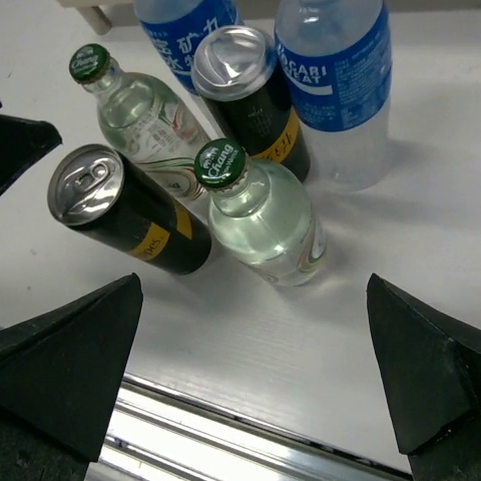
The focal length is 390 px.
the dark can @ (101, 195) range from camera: 0.235 m
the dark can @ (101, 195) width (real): 0.052 m
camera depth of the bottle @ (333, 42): 0.197 m
